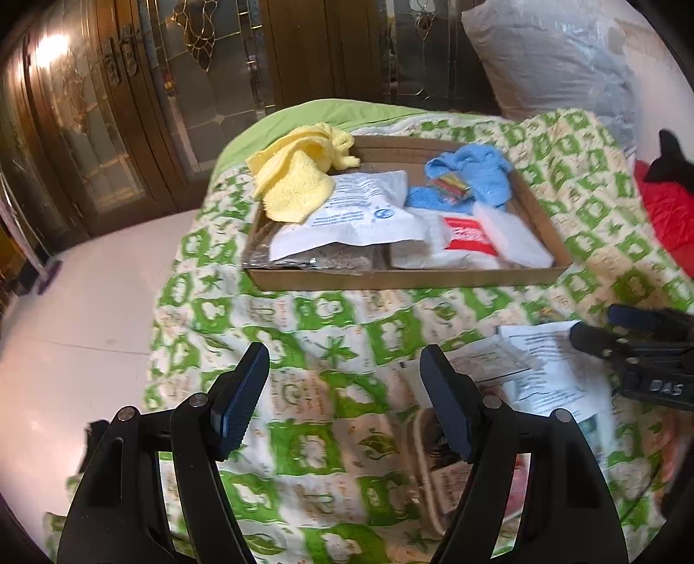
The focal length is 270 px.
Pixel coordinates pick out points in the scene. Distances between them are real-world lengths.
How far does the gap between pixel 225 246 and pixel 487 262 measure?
250 millimetres

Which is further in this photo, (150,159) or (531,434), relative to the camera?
(150,159)

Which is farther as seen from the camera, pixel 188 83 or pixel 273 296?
pixel 188 83

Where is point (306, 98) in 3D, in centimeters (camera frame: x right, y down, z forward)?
(-14.2, -72.3, 85.3)

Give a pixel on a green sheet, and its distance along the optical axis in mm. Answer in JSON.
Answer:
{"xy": [303, 116], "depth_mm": 372}

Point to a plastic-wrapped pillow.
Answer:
[554, 57]

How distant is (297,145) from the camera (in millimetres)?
216

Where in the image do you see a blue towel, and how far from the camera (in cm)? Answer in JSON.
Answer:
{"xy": [469, 173], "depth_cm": 25.9}

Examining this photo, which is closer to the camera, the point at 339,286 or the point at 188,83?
the point at 339,286

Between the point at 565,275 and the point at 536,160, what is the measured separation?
0.659 ft

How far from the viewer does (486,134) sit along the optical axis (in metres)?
0.341

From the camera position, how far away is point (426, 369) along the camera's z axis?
10.1 cm

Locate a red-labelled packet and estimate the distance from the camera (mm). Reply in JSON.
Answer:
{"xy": [469, 234], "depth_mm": 224}

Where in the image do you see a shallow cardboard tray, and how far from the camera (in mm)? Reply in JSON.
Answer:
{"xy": [403, 277], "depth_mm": 204}

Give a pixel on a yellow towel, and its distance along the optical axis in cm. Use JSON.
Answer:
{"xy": [295, 173], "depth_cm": 21.1}

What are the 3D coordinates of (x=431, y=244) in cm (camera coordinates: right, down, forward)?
(7.5, -3.4, 21.9)

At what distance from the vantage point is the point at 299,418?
0.513 ft

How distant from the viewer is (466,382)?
0.082m

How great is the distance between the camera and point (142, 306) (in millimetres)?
800

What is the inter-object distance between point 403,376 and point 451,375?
0.323 feet

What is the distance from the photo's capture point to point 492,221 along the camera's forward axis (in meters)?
0.219

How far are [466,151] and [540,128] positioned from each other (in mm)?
185

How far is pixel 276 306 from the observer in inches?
8.41
